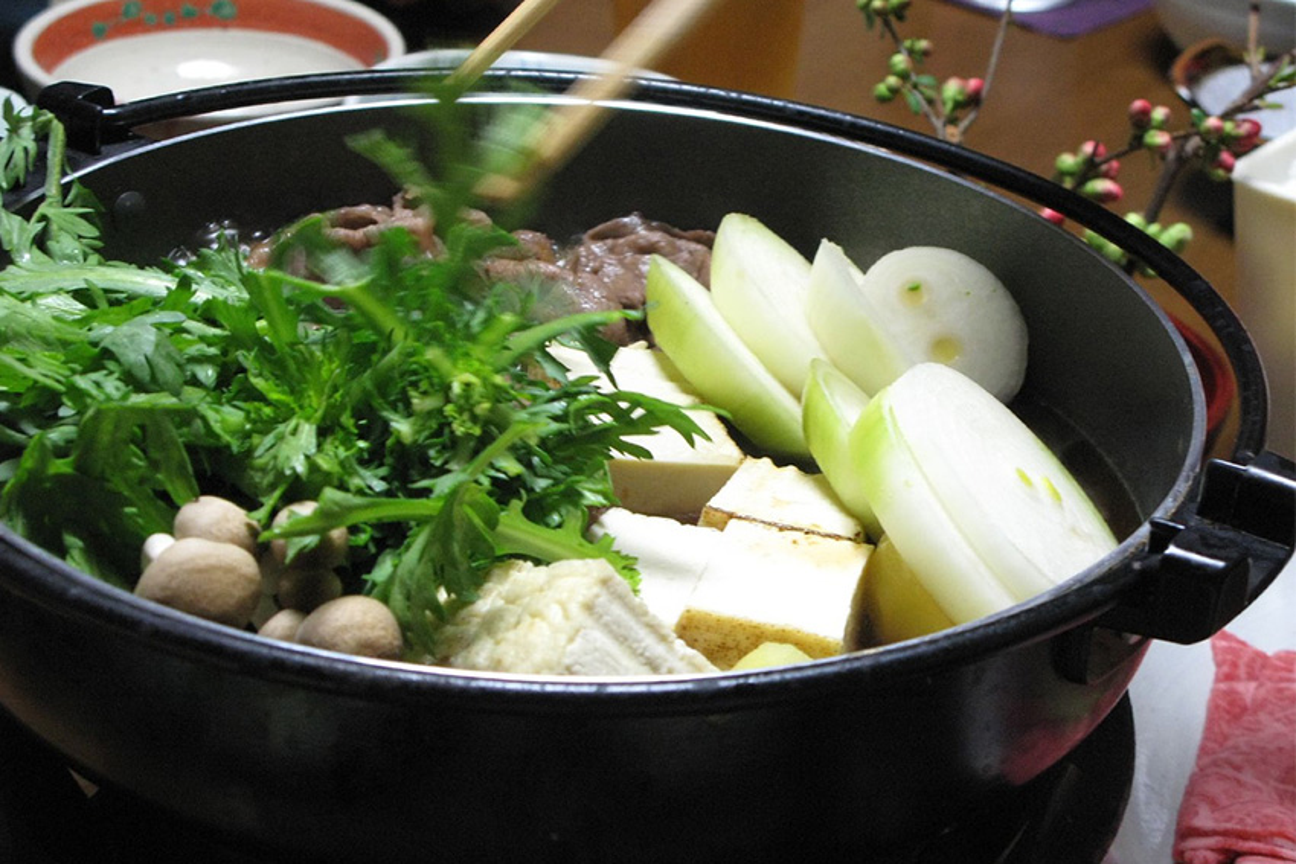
(1) Would you mind estimating how wide the fried tofu block at <772, 593> is in mm?
Solution: About 45 millimeters.
(2) how big is the mushroom cap at <205, 579> lengthwise
Measure in mm.
Solution: About 23 millimeters.
(3) Out of the fried tofu block at <772, 593> and the mushroom cap at <205, 579>, which is closer in?
Solution: The mushroom cap.
